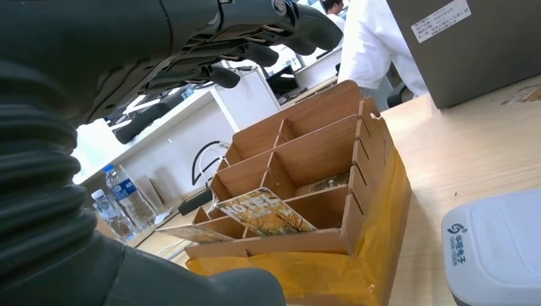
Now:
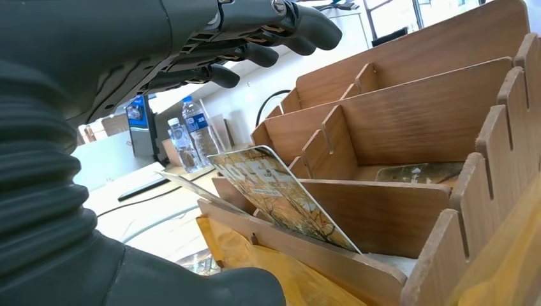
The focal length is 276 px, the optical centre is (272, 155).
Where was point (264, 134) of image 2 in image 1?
[218, 183]
